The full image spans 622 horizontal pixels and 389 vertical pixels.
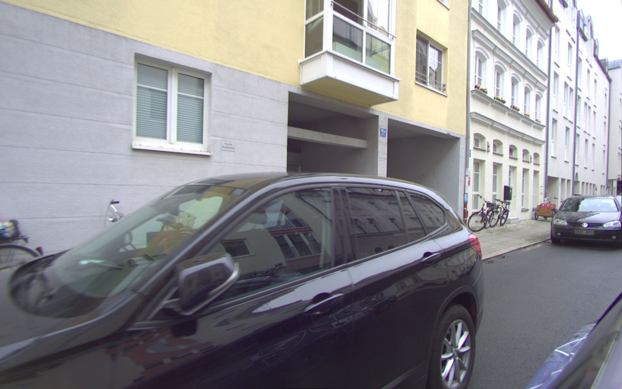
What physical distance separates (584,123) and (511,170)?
1489cm

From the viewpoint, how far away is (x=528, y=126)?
15758mm

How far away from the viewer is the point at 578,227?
30.7 feet

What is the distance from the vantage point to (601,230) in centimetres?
886

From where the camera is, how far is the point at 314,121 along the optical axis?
9994 millimetres

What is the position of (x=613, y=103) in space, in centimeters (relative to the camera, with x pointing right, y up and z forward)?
(3150, 858, 3301)

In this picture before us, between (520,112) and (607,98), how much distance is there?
82.9 feet

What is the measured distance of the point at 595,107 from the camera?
2699cm

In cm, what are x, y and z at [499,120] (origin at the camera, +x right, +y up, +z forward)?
(770, 270, 1287)

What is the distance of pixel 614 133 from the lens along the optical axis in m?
33.0

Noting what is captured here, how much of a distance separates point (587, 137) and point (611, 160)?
40.6ft

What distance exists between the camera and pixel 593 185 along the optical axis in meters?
27.9

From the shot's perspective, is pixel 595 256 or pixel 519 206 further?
pixel 519 206

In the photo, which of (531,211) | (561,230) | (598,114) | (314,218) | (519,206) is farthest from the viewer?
(598,114)

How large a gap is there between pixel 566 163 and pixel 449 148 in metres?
15.3

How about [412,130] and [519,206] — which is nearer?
[412,130]

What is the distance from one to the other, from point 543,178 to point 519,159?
4.09 metres

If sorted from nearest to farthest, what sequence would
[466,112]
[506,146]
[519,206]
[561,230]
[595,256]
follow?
1. [595,256]
2. [561,230]
3. [466,112]
4. [506,146]
5. [519,206]

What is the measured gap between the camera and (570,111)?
21.6m

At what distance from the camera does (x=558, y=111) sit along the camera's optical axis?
63.6ft

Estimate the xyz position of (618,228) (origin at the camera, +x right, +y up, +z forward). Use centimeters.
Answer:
(856, -99, 885)

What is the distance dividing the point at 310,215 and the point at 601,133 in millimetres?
37274

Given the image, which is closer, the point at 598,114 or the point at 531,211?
the point at 531,211
